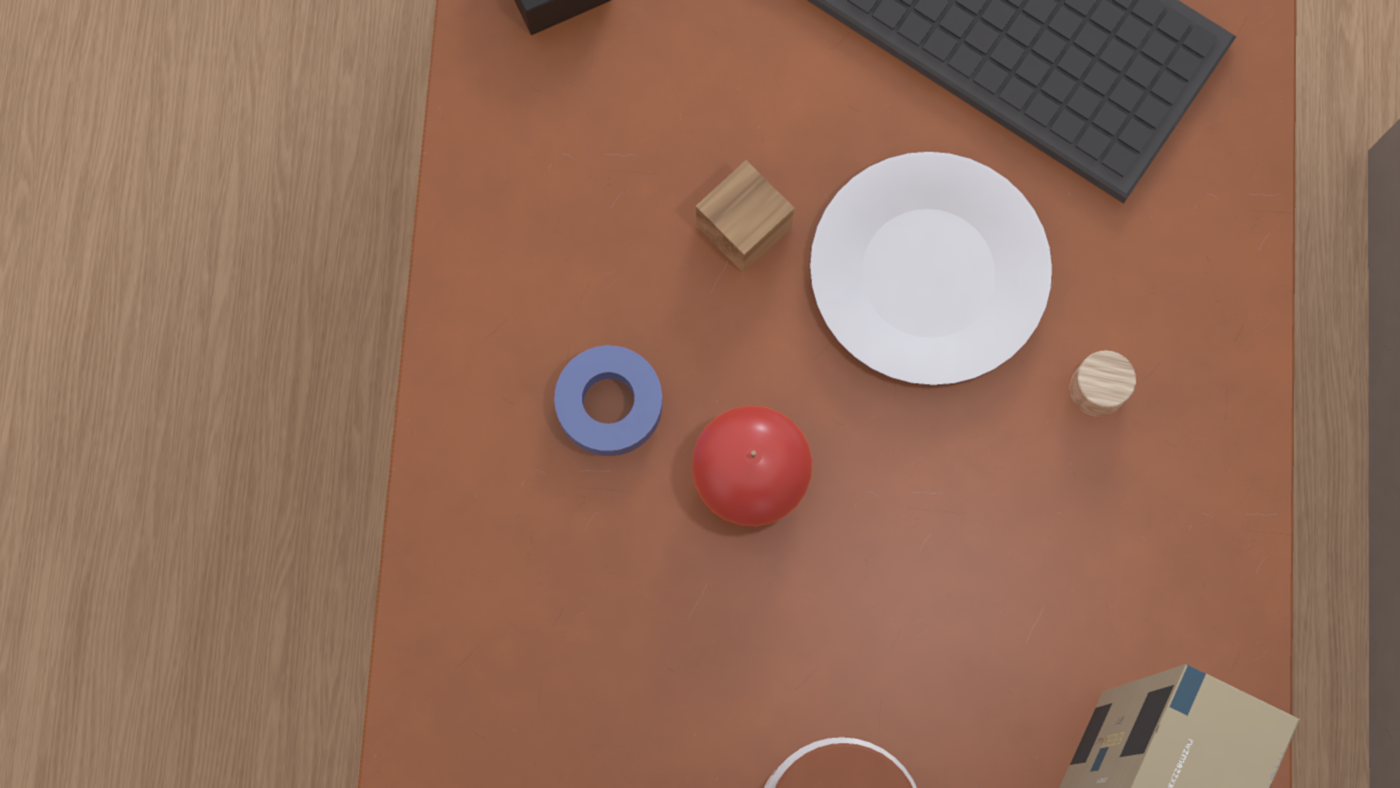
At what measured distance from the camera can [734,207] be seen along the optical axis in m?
1.22

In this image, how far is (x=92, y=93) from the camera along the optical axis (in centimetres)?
197.8

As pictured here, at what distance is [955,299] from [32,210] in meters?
1.08

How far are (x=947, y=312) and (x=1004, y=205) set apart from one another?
7.5cm

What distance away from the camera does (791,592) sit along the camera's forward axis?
3.976 feet

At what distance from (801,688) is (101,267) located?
3.352 feet

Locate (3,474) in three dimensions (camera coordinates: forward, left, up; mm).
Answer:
(1900, 657, -76)

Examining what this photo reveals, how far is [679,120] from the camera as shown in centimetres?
127.4

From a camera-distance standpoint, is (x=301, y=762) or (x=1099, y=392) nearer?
(x=1099, y=392)

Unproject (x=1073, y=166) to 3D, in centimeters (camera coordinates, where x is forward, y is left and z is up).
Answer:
(125.7, -23.3, 14.2)

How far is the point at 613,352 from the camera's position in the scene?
122.4 centimetres

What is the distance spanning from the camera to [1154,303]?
1.25 meters

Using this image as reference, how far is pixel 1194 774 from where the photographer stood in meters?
0.98

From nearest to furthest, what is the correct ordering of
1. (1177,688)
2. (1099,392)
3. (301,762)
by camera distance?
(1177,688) < (1099,392) < (301,762)

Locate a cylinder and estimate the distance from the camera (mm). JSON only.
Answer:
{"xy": [1102, 383], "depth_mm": 1207}

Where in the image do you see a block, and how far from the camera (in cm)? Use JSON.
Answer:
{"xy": [744, 216], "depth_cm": 121.7}

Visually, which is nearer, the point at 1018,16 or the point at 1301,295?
the point at 1018,16

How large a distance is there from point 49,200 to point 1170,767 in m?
1.35

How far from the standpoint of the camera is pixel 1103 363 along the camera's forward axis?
1.21 meters
